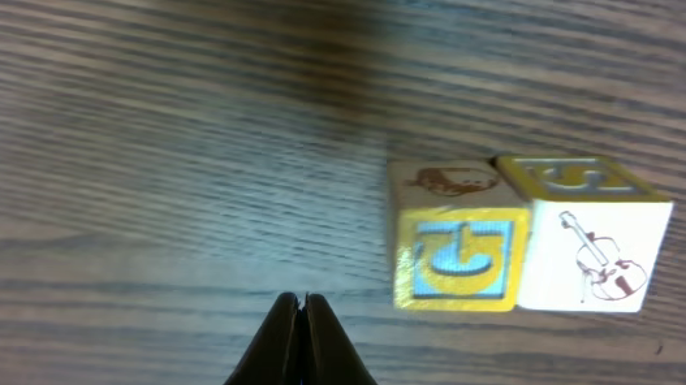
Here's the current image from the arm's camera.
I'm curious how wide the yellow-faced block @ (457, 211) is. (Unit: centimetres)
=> Approx. 3.1 centimetres
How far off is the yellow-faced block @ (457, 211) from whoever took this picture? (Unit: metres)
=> Approx. 0.096 metres
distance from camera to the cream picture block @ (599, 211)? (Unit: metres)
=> Approx. 0.093 metres
